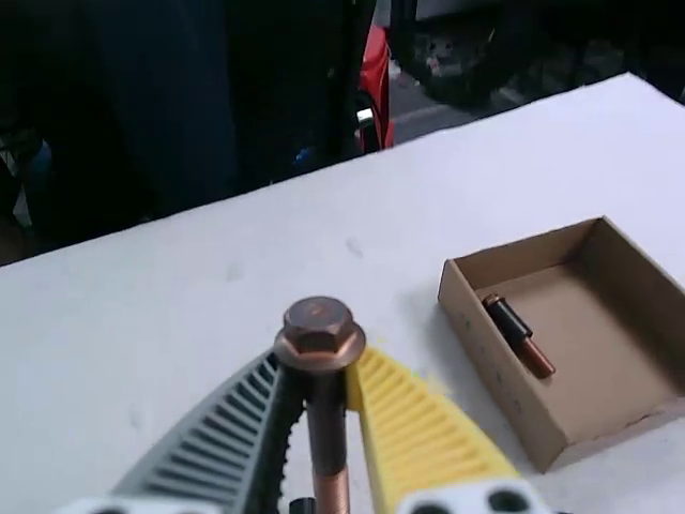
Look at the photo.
How far off is the copper bolt @ column 318, row 334 from whoever took this picture, in mm? Return JSON.
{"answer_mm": 108}
Depth reading at the spot at pixel column 472, row 453, in mm? Return JSON.
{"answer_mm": 82}
Between the spot at pixel column 382, row 379 and the spot at pixel column 469, row 349, which is further from where the shot was taken? Return JSON.
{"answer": "spot at pixel column 469, row 349"}
Camera distance of the spot at pixel column 568, row 231, in mm? Return JSON.
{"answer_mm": 403}
Is it the spot at pixel column 78, row 88 or the spot at pixel column 602, row 418 that's closer to the camera? Return JSON.
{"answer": "spot at pixel column 602, row 418"}
Find the depth of the spot at pixel column 415, row 495. Measure in mm. Return JSON.
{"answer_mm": 75}
